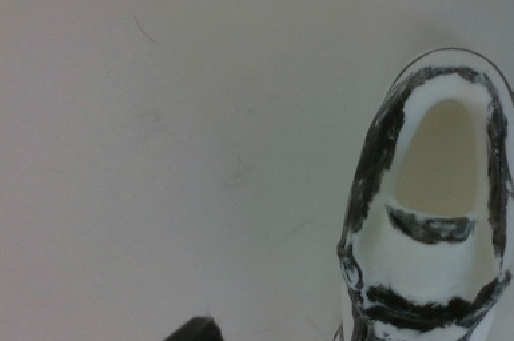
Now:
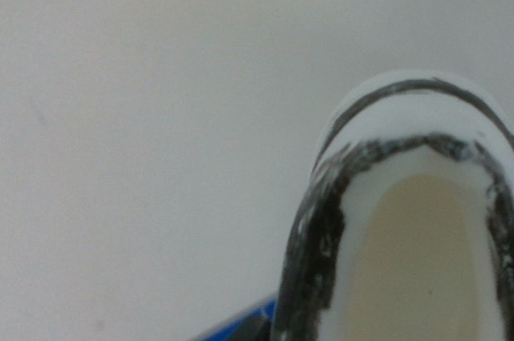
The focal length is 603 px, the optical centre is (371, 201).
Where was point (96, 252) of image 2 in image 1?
out of view
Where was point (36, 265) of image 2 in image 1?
out of view
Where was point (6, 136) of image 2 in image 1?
out of view
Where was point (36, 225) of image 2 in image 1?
out of view
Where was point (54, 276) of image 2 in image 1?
out of view
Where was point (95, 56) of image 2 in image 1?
out of view
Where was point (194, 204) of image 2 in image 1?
out of view
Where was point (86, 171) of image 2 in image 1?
out of view
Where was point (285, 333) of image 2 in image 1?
on the gripper
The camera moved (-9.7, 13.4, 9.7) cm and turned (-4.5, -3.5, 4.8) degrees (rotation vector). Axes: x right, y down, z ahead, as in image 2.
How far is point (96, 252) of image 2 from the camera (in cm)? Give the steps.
In image 1: out of view, so can't triangulate
Depth ~ 20.0 cm
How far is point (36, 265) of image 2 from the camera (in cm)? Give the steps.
In image 1: out of view, so can't triangulate
Depth ~ 20.5 cm
